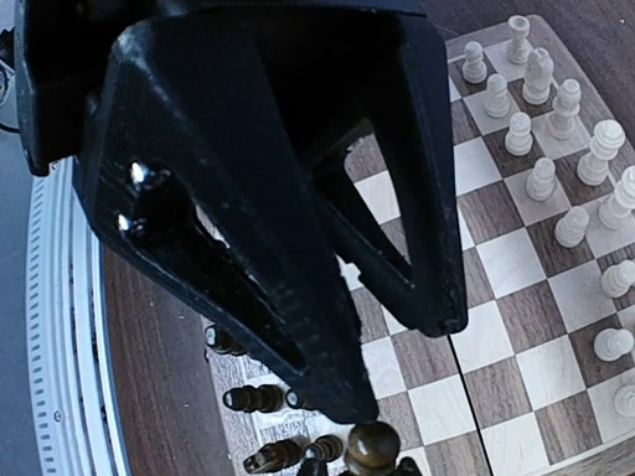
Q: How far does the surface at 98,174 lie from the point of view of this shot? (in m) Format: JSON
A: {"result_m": 0.075}
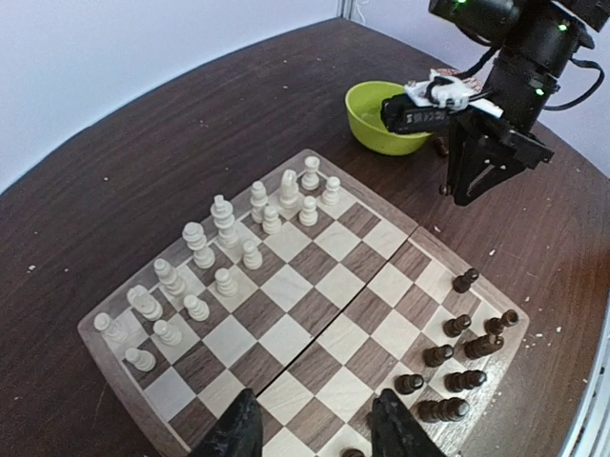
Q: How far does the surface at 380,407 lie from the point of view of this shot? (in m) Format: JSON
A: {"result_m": 0.082}
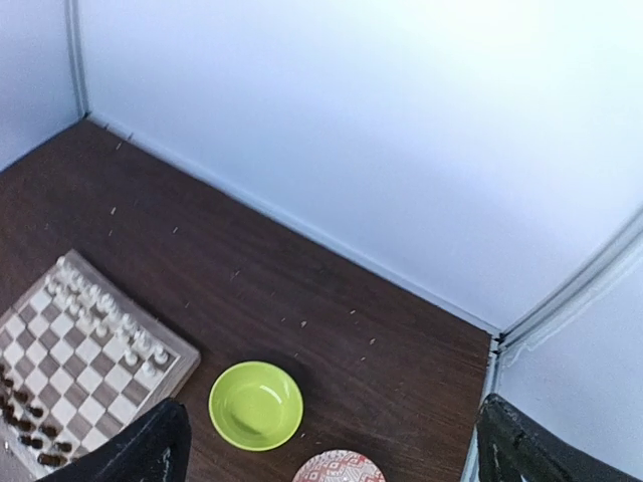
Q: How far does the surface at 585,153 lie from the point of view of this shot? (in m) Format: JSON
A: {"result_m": 0.359}
